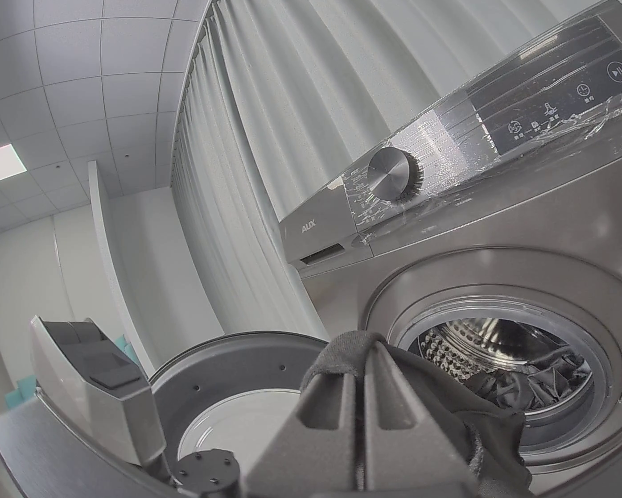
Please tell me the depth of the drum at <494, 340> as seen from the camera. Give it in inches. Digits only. 19.4
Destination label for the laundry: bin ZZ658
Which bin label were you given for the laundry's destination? The laundry should go to bin ZZ658.
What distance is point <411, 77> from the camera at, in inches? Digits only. 21.9
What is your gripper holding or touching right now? My gripper is holding a piece of dark grey fabric.
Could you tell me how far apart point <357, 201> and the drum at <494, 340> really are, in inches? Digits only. 22.5
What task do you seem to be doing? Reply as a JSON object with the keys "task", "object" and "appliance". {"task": "handling laundry at an open washing machine", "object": "dark cloth", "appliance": "front-loading washing machine"}
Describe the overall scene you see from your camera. A grey front-loading washing machine stands in front of a pale curtain, with its round door swung open and some dark fabric inside. My gripper is in the foreground with dark cloth at its fingers. A tiled ceiling with a lit panel is visible at the upper left.
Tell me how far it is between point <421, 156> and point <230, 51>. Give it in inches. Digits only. 66.4
